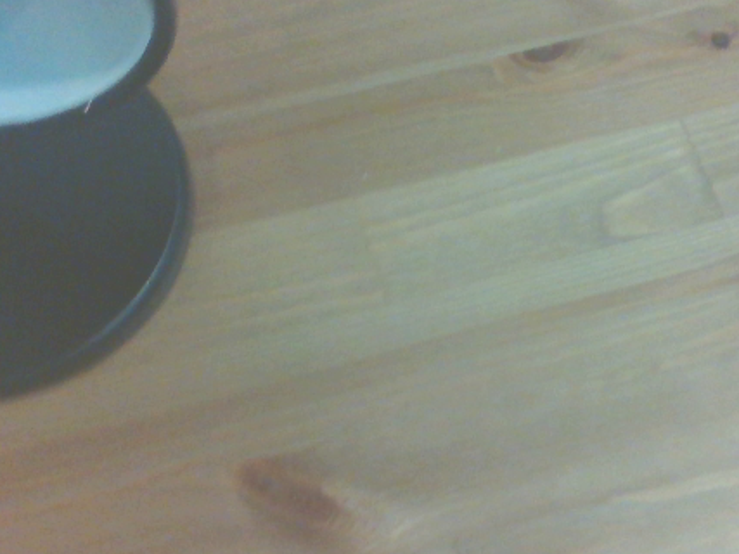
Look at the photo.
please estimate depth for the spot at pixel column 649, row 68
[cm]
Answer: 41.9 centimeters, roughly.
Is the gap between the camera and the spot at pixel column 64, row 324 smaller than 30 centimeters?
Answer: no
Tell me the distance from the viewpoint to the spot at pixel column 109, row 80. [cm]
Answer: It's roughly 30.6 centimeters from the lens.
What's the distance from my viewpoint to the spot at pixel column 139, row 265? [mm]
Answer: Somewhere near 388 millimeters.
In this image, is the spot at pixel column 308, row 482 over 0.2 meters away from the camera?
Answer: yes
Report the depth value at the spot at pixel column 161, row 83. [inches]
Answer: That's 16.8 inches.
